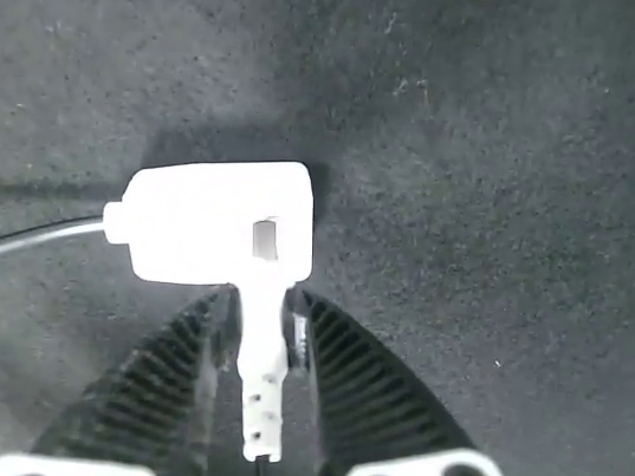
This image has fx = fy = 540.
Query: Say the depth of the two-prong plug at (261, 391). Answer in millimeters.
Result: 124 millimeters
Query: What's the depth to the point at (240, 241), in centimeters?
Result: 14.3 centimeters
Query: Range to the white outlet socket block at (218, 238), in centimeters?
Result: 14.3 centimeters
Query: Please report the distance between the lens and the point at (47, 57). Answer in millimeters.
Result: 134 millimeters
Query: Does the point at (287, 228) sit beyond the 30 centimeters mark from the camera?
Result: No
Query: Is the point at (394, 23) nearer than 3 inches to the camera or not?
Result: No
